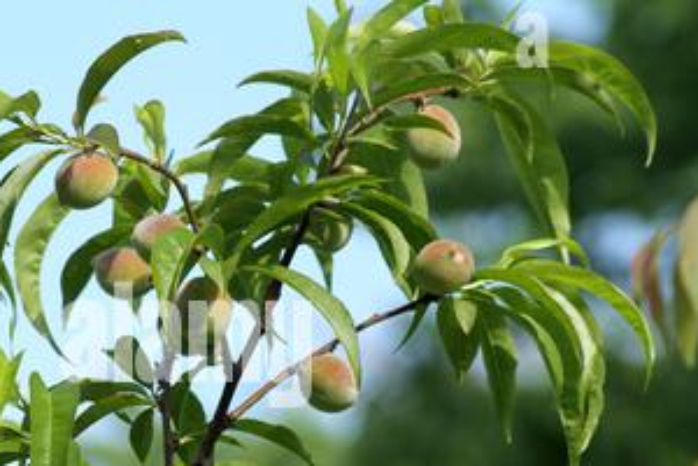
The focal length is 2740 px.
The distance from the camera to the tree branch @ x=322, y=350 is 168.5 cm.
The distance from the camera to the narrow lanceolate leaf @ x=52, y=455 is 154.0 cm.
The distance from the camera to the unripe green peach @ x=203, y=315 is 158.6 cm.
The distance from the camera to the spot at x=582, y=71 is 167.7 cm.
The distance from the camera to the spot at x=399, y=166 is 171.4 cm.
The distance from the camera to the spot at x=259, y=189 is 168.8 cm.
